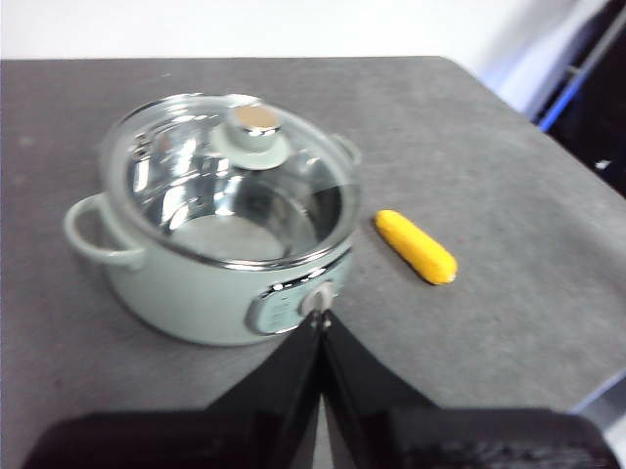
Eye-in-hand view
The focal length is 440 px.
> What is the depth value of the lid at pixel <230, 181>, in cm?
The lid at pixel <230, 181> sits about 50.5 centimetres away.
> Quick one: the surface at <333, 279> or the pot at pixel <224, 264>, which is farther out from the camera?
That would be the surface at <333, 279>.
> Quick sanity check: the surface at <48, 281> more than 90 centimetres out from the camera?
nope
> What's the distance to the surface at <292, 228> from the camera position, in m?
About 0.512 metres from the camera.
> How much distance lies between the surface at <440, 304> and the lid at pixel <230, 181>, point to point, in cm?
roughly 29.8 centimetres
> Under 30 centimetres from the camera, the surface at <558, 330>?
nope
